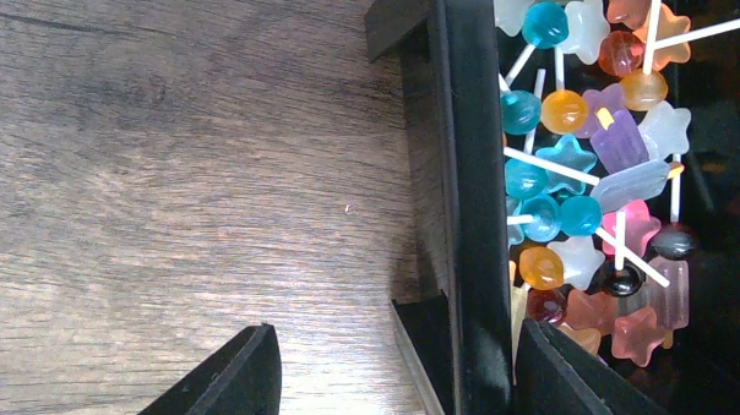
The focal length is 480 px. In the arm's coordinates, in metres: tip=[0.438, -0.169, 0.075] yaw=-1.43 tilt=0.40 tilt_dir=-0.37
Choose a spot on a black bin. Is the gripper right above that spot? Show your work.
Black bin: at (706, 404)
Where the gripper would land: (360, 265)
Error right in the image ≈ 0.101 m
Error up in the image ≈ -0.042 m
Image right, in the arm's axes = (cos(yaw), sin(yaw)) = (cos(-1.43), sin(-1.43)) = (0.140, -0.990)
Image up, in the arm's axes = (-sin(yaw), cos(yaw)) = (0.990, 0.140)
Move = error right · image right + error up · image up = 0.101 · (0.140, -0.990) + (-0.042) · (0.990, 0.140) = (-0.027, -0.106) m
Target = tip + move = (0.438, -0.169) + (-0.027, -0.106) = (0.411, -0.275) m
Length of the move = √((-0.027)² + (-0.106)²) = 0.109 m
Lined up (within 0.02 m)? 0.109 ≥ 0.02, so no
